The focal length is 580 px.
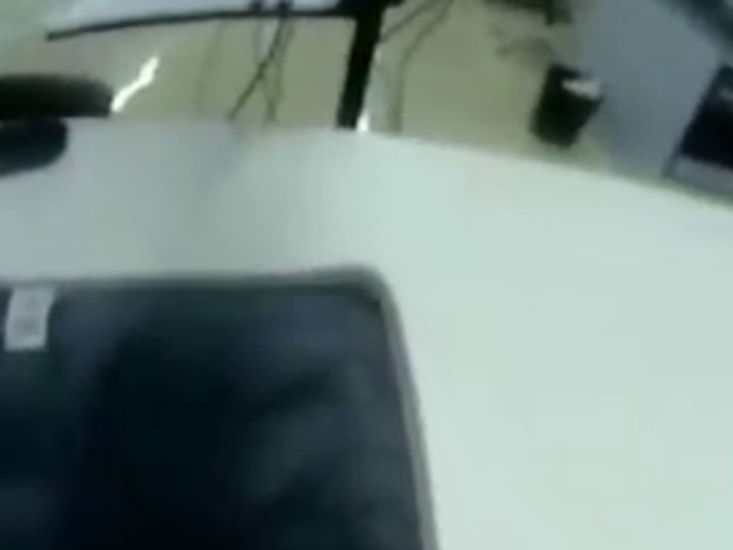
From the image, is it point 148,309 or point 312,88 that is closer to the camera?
point 148,309

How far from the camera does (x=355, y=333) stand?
35.0 cm

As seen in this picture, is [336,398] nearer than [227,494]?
No

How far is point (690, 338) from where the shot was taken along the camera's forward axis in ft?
1.329

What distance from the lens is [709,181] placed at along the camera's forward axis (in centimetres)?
187.0

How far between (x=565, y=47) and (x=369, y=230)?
2.990 metres

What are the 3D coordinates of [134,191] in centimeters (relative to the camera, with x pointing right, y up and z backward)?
(-19.4, 7.1, -44.7)

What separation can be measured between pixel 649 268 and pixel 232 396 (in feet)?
1.195

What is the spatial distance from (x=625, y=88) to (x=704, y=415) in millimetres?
2067

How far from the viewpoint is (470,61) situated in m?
2.632

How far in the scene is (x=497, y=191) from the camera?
511 mm

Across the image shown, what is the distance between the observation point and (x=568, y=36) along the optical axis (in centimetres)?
299.2

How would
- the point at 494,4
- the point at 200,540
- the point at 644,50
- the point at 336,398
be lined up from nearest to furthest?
the point at 200,540 < the point at 336,398 < the point at 644,50 < the point at 494,4

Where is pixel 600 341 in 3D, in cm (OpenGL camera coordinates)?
(16.8, -4.7, -39.0)

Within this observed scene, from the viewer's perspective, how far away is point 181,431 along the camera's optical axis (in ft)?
0.964

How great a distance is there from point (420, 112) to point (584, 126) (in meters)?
0.631

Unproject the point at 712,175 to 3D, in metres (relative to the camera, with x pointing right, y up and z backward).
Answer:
(1.249, 0.414, -1.857)

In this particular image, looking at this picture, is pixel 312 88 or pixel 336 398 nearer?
pixel 336 398

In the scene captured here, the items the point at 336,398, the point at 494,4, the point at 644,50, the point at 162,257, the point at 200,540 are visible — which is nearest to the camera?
the point at 200,540

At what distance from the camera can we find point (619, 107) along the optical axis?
6.914 ft

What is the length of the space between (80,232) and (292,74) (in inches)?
77.77

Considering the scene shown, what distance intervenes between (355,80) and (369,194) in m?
0.283

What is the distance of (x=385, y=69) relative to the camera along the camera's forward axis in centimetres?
242.1
